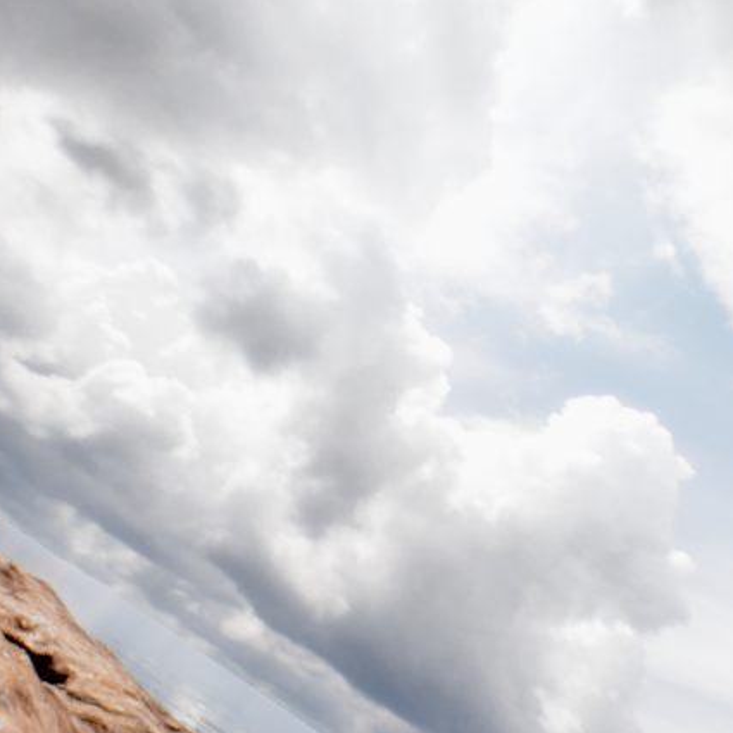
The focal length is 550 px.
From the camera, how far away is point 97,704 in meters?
35.4

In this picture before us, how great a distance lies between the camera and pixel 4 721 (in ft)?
84.1

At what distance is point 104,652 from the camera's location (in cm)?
5810

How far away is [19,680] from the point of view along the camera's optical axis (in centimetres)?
2881

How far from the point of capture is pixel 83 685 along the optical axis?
38.1 m

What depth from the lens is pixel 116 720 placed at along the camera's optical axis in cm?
3527

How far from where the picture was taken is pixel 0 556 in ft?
175

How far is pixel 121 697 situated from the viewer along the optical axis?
128 feet

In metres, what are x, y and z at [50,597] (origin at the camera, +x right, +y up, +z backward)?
(-27.74, -20.43, -55.94)

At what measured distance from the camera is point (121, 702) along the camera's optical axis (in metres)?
37.8
